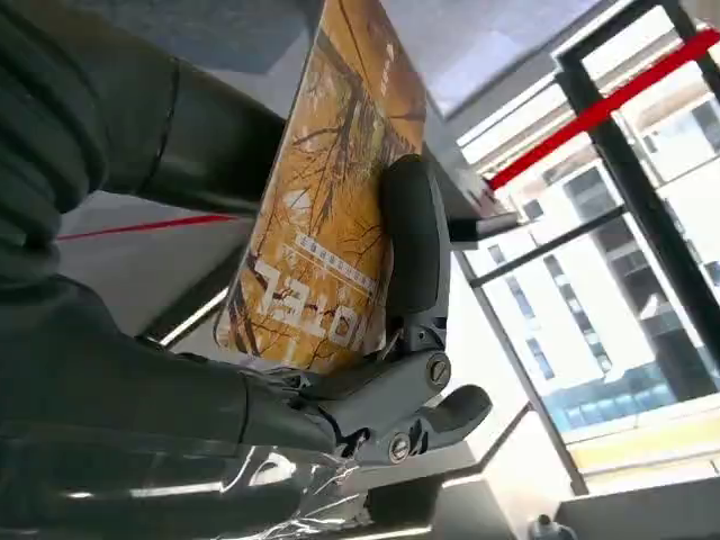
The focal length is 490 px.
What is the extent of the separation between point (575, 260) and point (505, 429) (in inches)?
55.78

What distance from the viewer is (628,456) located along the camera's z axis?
3652 mm

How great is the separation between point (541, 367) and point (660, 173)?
178.1cm

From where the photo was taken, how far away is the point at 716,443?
3234 mm

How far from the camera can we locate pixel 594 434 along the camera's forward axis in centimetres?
379.5

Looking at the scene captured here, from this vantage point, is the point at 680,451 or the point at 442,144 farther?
the point at 680,451

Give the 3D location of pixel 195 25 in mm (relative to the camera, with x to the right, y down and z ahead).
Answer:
(-522, -782, 1598)

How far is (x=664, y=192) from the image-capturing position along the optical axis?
10.348 feet

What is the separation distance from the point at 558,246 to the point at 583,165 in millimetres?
651

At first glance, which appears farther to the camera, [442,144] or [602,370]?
[602,370]

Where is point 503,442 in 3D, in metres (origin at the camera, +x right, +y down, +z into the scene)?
(1.034, 1.242, 3.405)

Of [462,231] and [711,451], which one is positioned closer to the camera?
[462,231]

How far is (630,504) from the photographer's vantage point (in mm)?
2959

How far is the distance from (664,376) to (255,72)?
340.3 cm

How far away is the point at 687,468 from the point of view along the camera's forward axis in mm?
3383

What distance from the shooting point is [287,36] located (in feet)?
6.077

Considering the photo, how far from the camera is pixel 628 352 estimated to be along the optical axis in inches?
139.46

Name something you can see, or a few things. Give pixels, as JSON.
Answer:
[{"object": "orange card", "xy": [329, 224]}]
